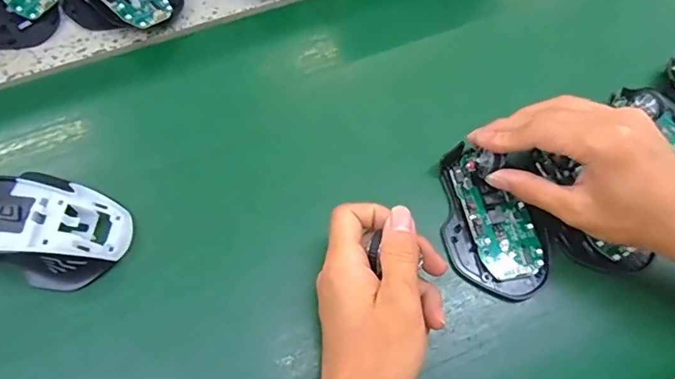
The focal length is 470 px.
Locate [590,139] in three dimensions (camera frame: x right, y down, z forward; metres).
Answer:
(0.146, -0.029, 0.288)

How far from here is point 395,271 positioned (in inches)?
10.21

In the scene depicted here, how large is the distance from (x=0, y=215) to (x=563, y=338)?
0.38m

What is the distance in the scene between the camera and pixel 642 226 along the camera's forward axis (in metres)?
0.29

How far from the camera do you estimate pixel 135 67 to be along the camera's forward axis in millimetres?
394

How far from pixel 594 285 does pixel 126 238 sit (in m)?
0.34

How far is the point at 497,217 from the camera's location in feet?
1.15

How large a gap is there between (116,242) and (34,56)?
0.20m

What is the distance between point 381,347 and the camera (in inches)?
9.52

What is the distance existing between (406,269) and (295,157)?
0.18 m

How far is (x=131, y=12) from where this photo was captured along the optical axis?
1.256 ft

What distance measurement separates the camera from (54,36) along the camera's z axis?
0.40m

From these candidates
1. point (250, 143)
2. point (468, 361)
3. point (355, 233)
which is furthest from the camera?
point (250, 143)

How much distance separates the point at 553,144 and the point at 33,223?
33.5cm

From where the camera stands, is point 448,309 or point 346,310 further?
point 448,309

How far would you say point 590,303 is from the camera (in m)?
0.34

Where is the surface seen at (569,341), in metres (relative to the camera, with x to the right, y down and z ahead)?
(0.156, 0.104, 0.327)

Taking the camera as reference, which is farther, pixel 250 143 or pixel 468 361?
pixel 250 143

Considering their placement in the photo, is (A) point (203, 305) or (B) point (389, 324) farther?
(A) point (203, 305)

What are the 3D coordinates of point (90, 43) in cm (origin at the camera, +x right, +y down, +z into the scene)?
(-21.4, -12.6, 39.6)

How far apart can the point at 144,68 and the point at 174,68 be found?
25 mm

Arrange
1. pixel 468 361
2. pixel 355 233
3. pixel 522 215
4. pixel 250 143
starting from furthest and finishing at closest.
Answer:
pixel 250 143, pixel 522 215, pixel 468 361, pixel 355 233

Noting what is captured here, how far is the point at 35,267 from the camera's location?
29.8 cm
